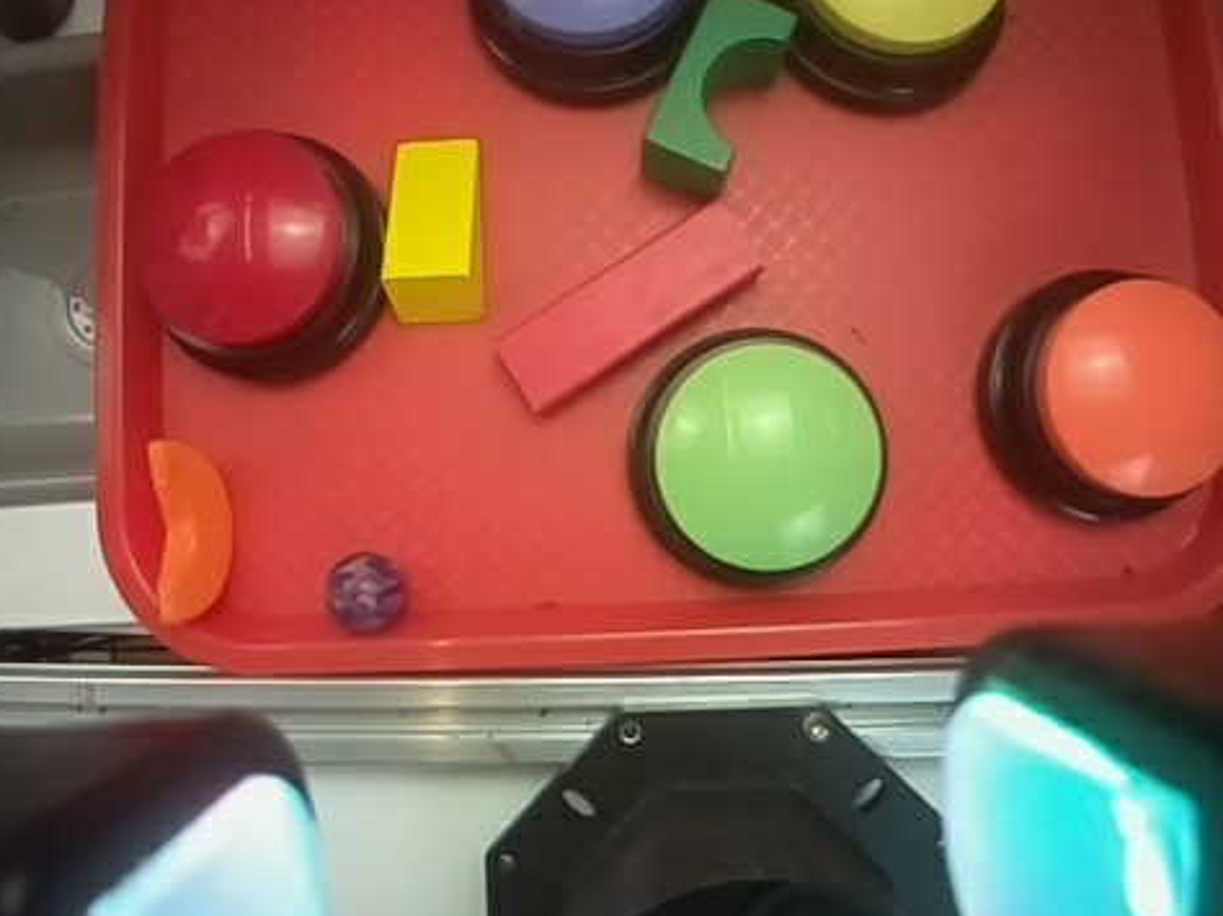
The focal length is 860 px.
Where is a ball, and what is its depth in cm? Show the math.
Pixel: (370, 592)
Edges: (326, 594), (406, 594)
Apparent size = 406 - 326 = 80 px
Actual size ≈ 2.6 cm
Distance = focal length * actual size / apparent size = 860 * 2.6 / 80 = 27.9 cm
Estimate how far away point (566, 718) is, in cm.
28.7
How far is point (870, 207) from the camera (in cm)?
30.8
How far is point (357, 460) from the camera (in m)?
0.301
